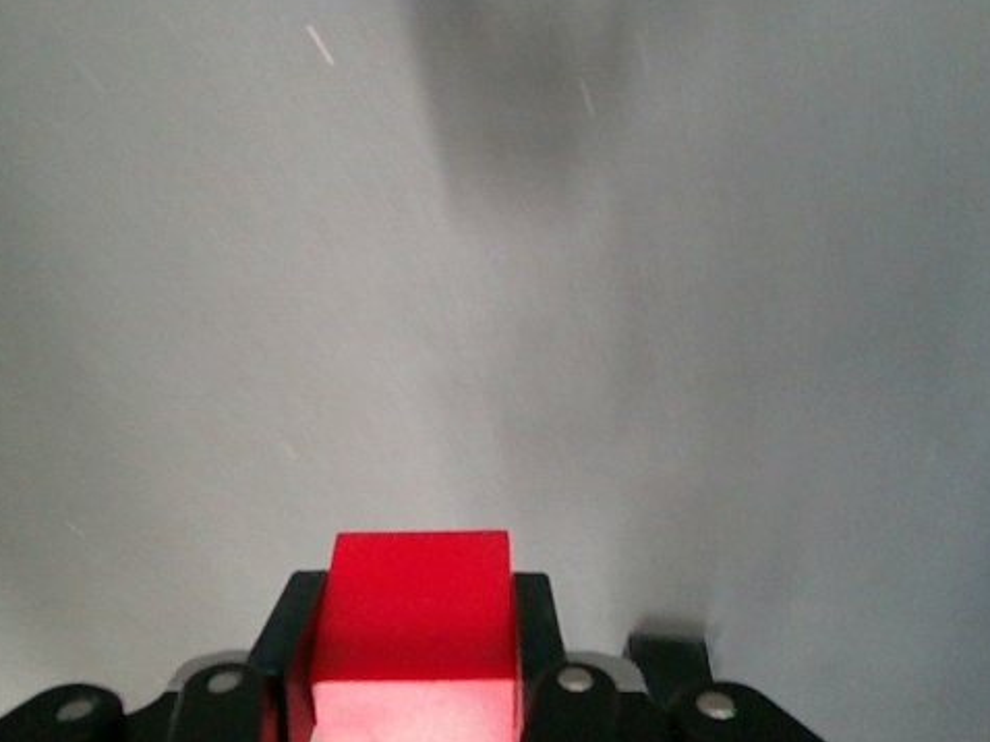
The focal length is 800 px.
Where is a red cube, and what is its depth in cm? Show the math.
Position in the image: (415, 664)
Endpoints: (313, 663), (516, 663)
Apparent size = 516 − 313 = 203 px
True size ≈ 3.3 cm
Depth = focal length × true size / apparent size = 800 × 3.3 / 203 = 13.0 cm
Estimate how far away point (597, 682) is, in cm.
11.5
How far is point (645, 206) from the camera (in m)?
0.221
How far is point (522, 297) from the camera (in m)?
0.240
